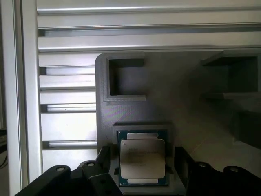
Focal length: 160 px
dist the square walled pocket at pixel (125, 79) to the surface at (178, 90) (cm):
5
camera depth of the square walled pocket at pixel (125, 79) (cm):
16
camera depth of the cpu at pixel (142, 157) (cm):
15
